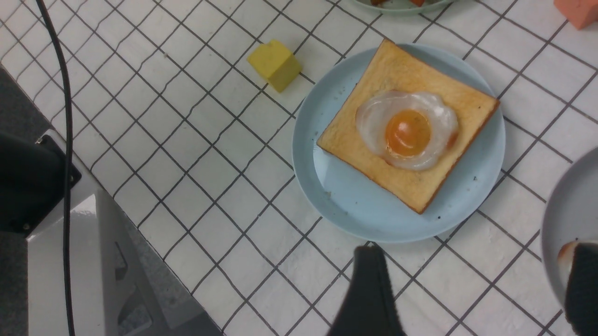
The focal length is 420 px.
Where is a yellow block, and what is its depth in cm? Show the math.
Position in the image: (274, 64)
Opposite edges: (258, 46), (292, 80)
Span in pixels = √((292 - 258)² + (80 - 46)²) = 48 px
Actual span ≈ 4.8 cm
Distance = focal length × actual span / span in pixels = 420 × 4.8 / 48 = 42.0 cm
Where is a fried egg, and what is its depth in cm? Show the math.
Position in the image: (407, 130)
Opposite edges: (357, 128), (458, 132)
Span in pixels = √((458 - 357)² + (132 - 128)²) = 101 px
Actual span ≈ 8.6 cm
Distance = focal length × actual span / span in pixels = 420 × 8.6 / 101 = 35.8 cm
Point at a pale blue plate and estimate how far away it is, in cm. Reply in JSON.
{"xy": [354, 209], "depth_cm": 39.2}
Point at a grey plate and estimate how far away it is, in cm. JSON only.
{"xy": [574, 195], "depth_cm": 34.0}
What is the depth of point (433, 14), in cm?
42.2
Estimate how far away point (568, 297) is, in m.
0.108
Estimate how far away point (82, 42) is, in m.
0.557
